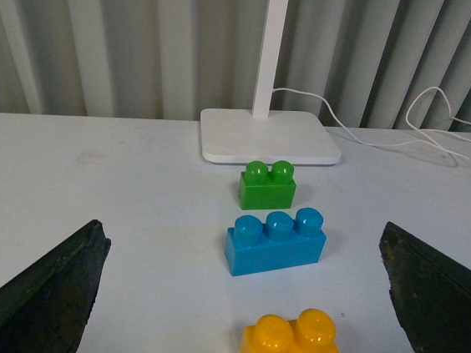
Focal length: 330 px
<question>In image terms, is the blue brick near 275,242 left of the end effector?
(A) No (B) Yes</question>
<answer>(A) No</answer>
<question>How big is the gap between the gripper tips and the yellow block near 290,340?
(A) 10.5 centimeters (B) 15.7 centimeters</question>
<answer>(B) 15.7 centimeters</answer>
<question>Robot, how far forward along the approach axis is the blue brick near 275,242 from your fingertips?
(A) 43.2 centimeters (B) 26.4 centimeters (C) 16.1 centimeters</question>
<answer>(C) 16.1 centimeters</answer>
<question>If I want the jaws centered on the blue brick near 275,242 vertically in the wrist view, how far up or down do I go?
(A) 15.0 centimeters up (B) 15.0 centimeters down</question>
<answer>(B) 15.0 centimeters down</answer>
